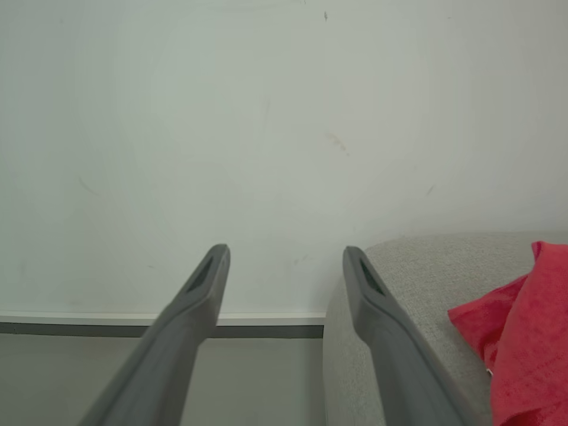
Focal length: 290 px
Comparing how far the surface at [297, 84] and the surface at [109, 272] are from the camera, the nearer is the surface at [297, 84].
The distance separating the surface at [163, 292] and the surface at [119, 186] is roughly 24 centimetres.
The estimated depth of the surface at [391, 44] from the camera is 40 centimetres.
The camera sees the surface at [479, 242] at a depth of 33 centimetres.
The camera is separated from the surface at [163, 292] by 60 centimetres.
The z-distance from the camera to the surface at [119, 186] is 50 centimetres.
